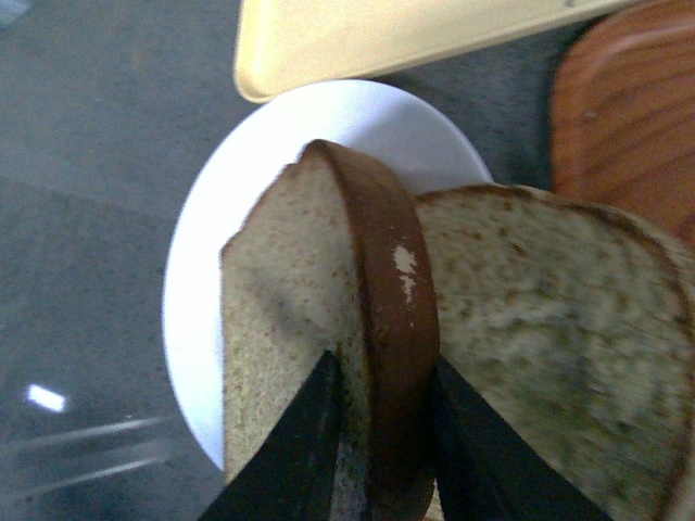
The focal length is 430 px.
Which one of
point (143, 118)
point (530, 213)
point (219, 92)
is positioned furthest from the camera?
point (143, 118)

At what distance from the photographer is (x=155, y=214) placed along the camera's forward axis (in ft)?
1.12

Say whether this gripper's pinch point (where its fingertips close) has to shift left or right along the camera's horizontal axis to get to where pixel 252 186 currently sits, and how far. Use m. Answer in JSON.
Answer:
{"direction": "left", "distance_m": 0.061}

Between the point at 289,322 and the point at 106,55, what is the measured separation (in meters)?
0.45

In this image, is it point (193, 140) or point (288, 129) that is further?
point (193, 140)

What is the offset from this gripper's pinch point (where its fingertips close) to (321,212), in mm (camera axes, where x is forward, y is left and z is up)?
(7, 14, 36)

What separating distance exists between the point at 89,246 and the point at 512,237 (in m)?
0.40

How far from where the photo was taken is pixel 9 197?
52.0 cm

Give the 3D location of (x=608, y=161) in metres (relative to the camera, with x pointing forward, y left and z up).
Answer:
(0.161, -0.098, 0.039)

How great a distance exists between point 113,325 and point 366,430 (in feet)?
1.12

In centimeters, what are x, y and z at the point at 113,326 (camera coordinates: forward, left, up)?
(35.8, 19.5, -5.1)

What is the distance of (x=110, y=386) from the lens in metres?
0.35

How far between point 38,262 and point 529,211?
1.656ft

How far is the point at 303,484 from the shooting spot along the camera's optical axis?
0.206 feet

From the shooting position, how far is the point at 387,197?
10.4cm

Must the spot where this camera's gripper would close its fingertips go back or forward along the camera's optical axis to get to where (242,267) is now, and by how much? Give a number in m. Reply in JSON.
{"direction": "forward", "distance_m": 0.066}

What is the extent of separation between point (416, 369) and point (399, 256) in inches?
0.95

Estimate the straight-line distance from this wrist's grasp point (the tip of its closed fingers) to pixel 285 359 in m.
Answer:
0.04

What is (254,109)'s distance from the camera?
287mm

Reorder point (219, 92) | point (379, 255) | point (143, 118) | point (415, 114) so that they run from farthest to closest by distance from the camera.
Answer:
point (143, 118), point (219, 92), point (415, 114), point (379, 255)

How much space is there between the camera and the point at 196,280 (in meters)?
0.25

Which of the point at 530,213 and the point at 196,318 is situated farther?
the point at 196,318

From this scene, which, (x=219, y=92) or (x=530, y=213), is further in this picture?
(x=219, y=92)

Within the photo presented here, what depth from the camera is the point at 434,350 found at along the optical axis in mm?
92

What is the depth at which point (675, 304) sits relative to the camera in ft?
0.31

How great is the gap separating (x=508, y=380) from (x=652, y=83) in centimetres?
12.8

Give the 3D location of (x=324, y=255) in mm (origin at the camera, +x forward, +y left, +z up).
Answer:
(104, 6, 2)
